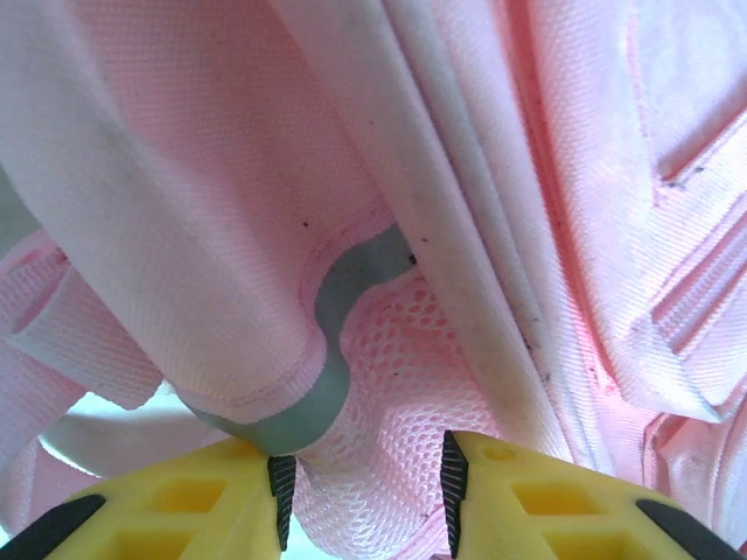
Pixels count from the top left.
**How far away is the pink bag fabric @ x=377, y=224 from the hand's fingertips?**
It measures 4.6 cm.

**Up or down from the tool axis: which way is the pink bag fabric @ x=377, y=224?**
It's up in the gripper's frame.

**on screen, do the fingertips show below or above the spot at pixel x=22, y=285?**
In the image, the fingertips are below the spot at pixel x=22, y=285.

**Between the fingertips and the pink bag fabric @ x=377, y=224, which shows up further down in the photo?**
The fingertips are further down in the photo.

